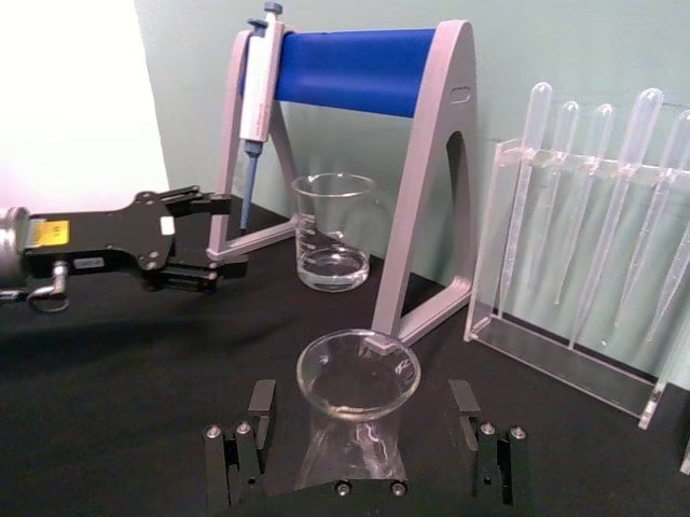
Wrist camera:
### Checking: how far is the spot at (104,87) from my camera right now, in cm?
90.0 cm.

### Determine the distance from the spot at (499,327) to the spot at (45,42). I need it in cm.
95.9 cm.

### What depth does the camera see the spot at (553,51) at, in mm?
347 mm.

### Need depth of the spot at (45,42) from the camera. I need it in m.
0.811 m.

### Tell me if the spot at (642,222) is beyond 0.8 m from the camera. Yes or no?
No.

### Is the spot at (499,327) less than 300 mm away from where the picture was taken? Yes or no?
No.

